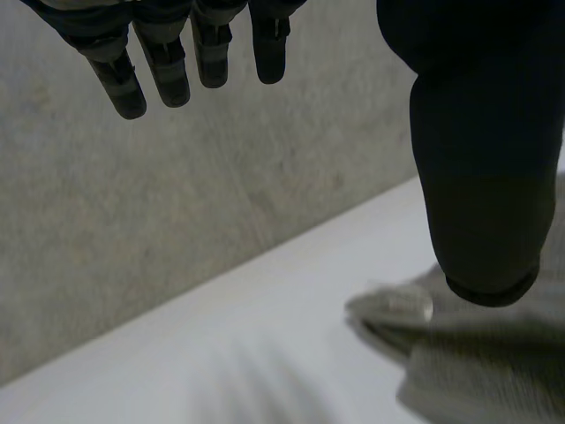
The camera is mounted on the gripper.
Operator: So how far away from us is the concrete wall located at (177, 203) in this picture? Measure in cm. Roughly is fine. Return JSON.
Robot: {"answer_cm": 65}
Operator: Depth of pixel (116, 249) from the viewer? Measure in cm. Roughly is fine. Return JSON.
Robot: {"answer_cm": 62}
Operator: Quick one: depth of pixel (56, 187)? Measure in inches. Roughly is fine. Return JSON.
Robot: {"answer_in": 23}
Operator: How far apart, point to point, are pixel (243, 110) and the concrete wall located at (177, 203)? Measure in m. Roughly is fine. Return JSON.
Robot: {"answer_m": 0.22}
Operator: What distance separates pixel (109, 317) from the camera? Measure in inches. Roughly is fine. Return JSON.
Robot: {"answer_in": 24}
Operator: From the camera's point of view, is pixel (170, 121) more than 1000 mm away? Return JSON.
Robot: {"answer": false}
